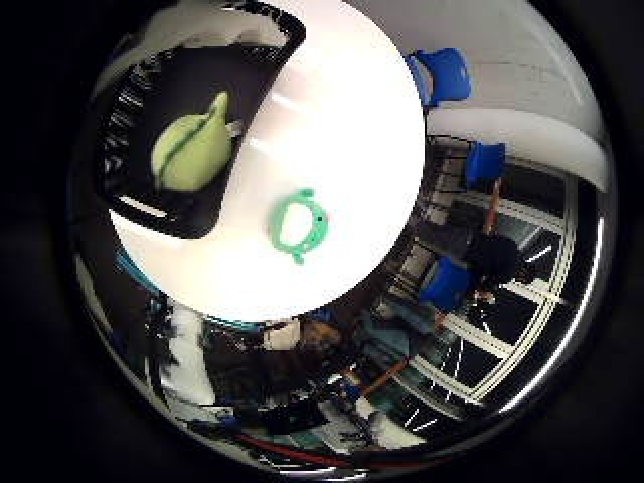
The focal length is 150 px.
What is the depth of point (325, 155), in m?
0.361
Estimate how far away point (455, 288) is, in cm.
109.7
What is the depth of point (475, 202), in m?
2.008
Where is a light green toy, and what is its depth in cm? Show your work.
Position in the image: (318, 230)
Edges: (278, 247), (317, 203)
Size in pixels = √((317 - 278)² + (247 - 203)²) = 59 px
True size ≈ 11.6 cm
Depth = focal length × true size / size in pixels = 150 × 11.6 / 59 = 29.5 cm
